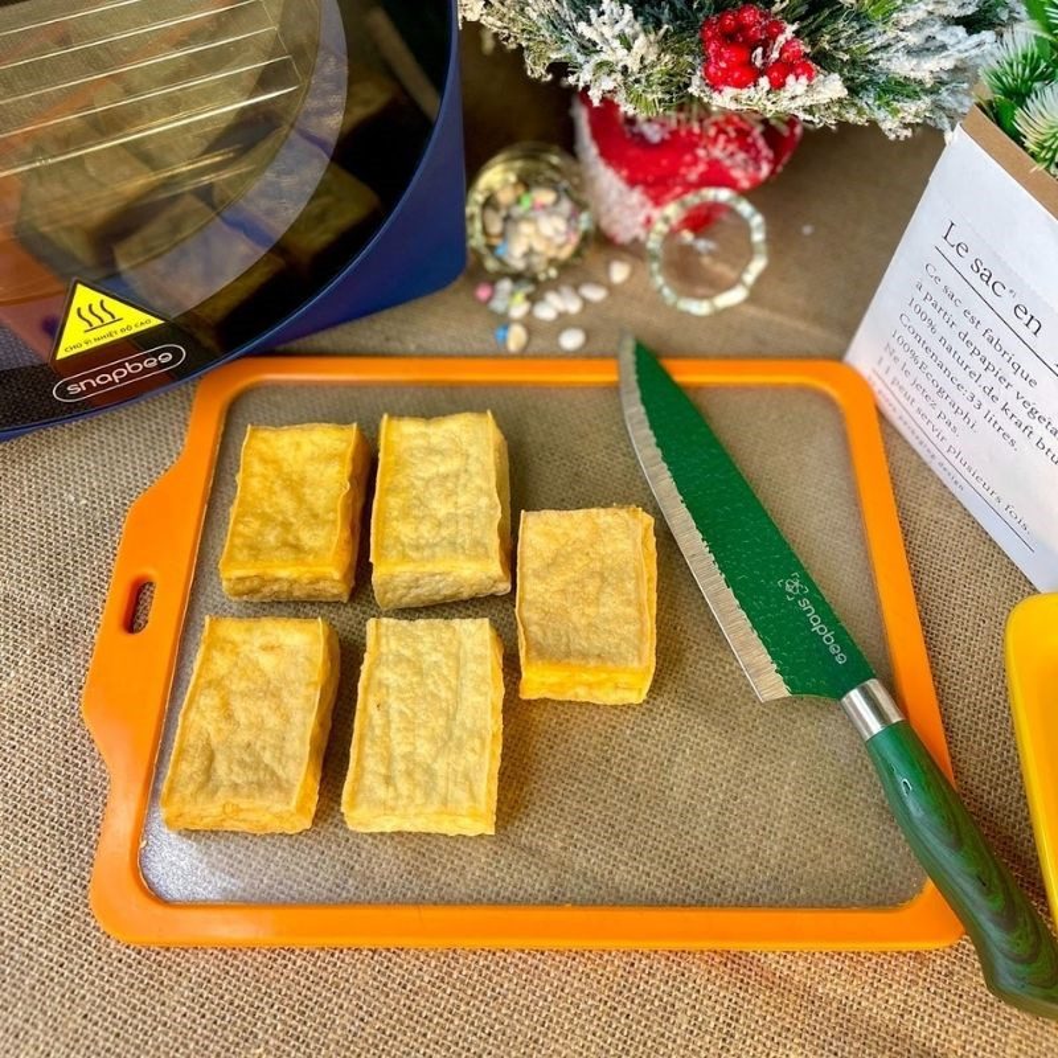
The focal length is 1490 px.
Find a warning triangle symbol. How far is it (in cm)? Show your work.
Location: (97, 320)
Edges: (58, 329), (164, 320)
Size in the image = √((164 − 58)² + (329 − 320)²) = 106 px
Physical size ≈ 3.6 cm
Depth = focal length × physical size / size in the image = 1490 × 3.6 / 106 = 50.6 cm
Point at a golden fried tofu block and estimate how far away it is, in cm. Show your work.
Location: (426, 729)
Edges: (413, 829), (439, 620)
Size in the image = √((439 − 413)² + (829 − 620)²) = 211 px
Physical size ≈ 7.1 cm
Depth = focal length × physical size / size in the image = 1490 × 7.1 / 211 = 50.1 cm
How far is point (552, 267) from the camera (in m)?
0.631
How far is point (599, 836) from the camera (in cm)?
51.2
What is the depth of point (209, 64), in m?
0.479
